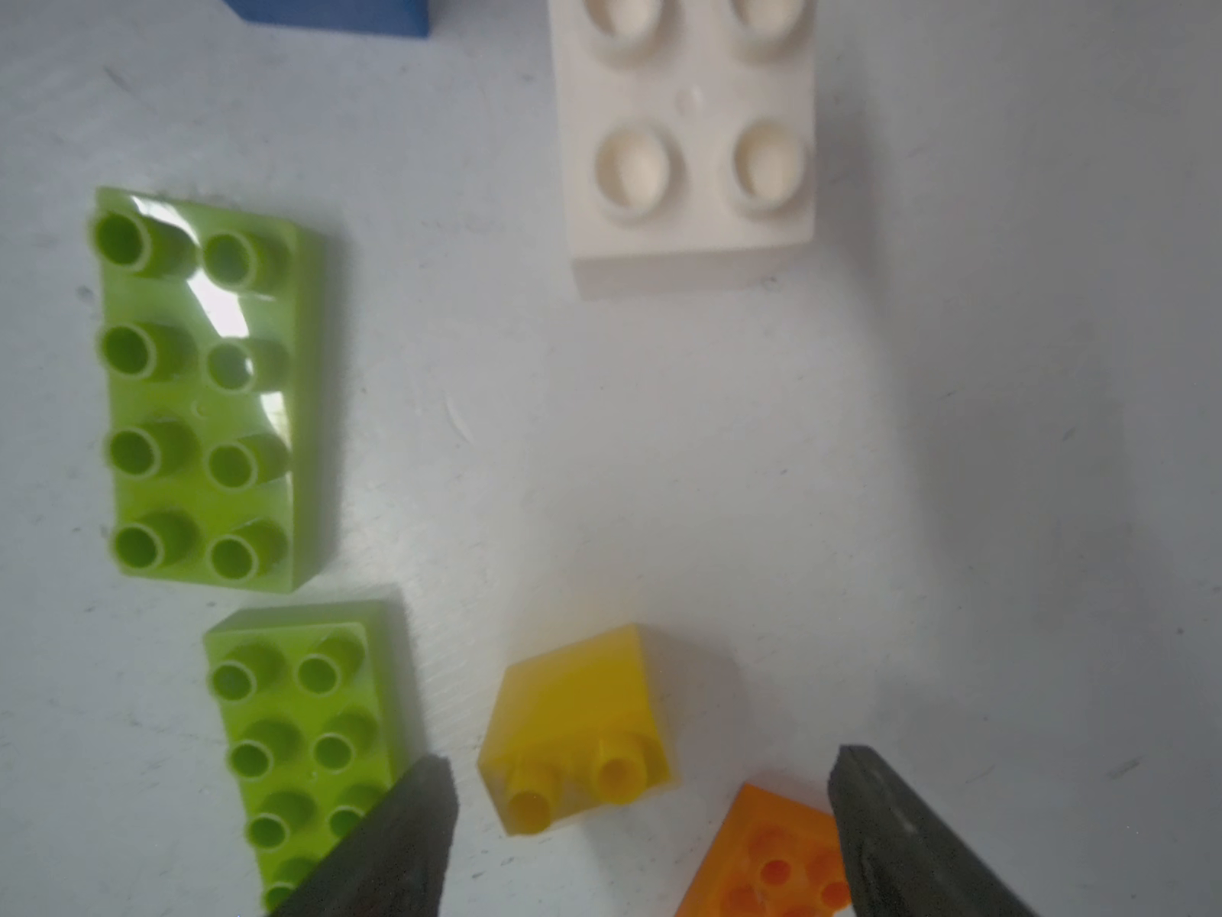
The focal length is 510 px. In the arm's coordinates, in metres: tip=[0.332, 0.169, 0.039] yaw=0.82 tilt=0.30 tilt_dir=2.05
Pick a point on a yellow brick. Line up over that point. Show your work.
Yellow brick: at (578, 737)
Going straight down, the gripper lands at: (615, 766)
Gap right in the picture ≈ -0.008 m
Gap up in the picture ≈ 0.008 m
Picture right, in the arm's axes = (cos(yaw), sin(yaw)) = (cos(0.82), sin(0.82)) = (0.682, 0.731)
Picture up, in the arm's axes = (-sin(yaw), cos(yaw)) = (-0.731, 0.682)
Move = gap right * picture right + gap up * picture up = -0.008 * (0.682, 0.731) + 0.008 * (-0.731, 0.682) = (-0.011, 0.000) m
New position = tip + move = (0.332, 0.169) + (-0.011, 0.000) = (0.321, 0.169) m
Length of the move = sqrt((-0.011)^2 + 0.000^2) = 0.011 m
Lined up before the move (within 0.02 m)? 0.011 < 0.02, so yes
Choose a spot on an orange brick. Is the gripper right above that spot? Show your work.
Orange brick: at (770, 858)
Going straight down, the gripper lands at: (615, 766)
Gap right in the picture ≈ 0.038 m
Gap up in the picture ≈ -0.035 m
Picture right, in the arm's axes = (cos(yaw), sin(yaw)) = (cos(0.82), sin(0.82)) = (0.682, 0.731)
Picture up, in the arm's axes = (-sin(yaw), cos(yaw)) = (-0.731, 0.682)
Move = gap right * picture right + gap up * picture up = 0.038 * (0.682, 0.731) + (-0.035) * (-0.731, 0.682) = (0.052, 0.004) m
New position = tip + move = (0.332, 0.169) + (0.052, 0.004) = (0.384, 0.173) m
Length of the move = sqrt(0.052^2 + 0.004^2) = 0.052 m
Lined up (within 0.02 m)? 0.052 >= 0.02, so no
